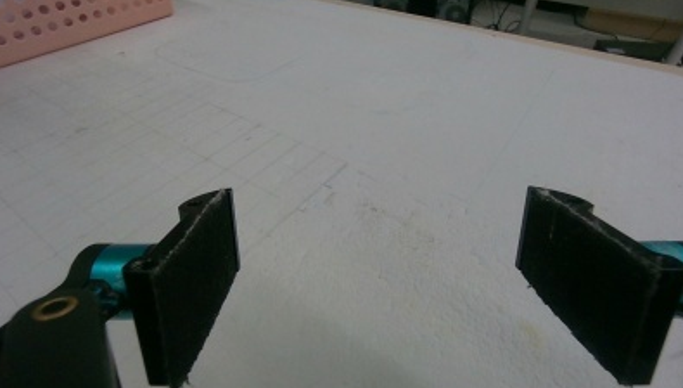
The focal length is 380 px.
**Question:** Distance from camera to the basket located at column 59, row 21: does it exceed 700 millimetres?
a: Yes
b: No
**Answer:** b

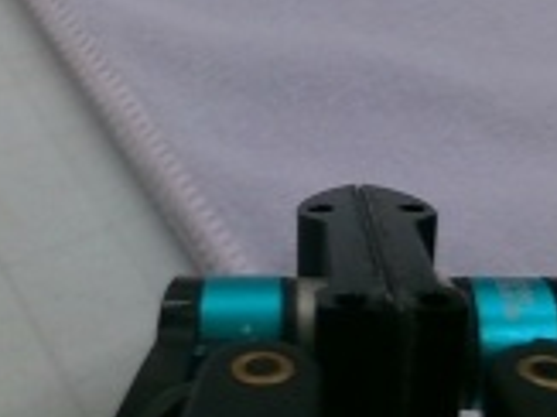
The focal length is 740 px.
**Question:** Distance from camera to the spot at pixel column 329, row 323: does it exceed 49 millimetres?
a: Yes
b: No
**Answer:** a

